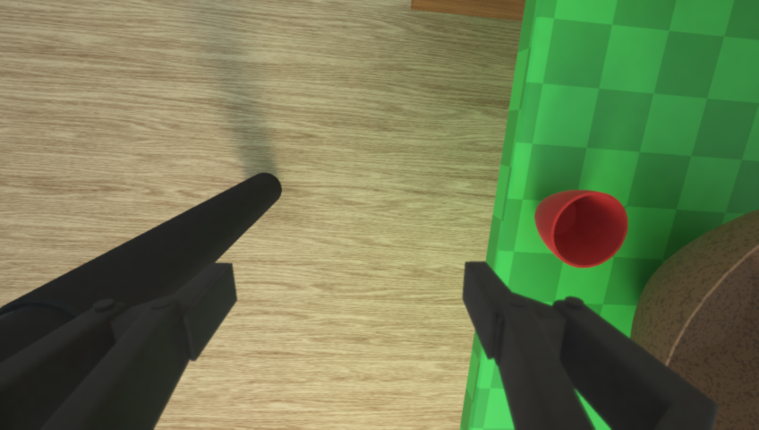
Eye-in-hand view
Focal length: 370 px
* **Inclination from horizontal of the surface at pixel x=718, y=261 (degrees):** 77
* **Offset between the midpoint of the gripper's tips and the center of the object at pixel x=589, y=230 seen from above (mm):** 172
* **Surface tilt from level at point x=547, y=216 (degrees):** 83
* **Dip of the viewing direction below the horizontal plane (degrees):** 76
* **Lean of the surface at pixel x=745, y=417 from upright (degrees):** 40
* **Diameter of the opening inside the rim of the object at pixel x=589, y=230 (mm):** 53
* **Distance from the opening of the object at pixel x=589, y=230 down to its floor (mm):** 45
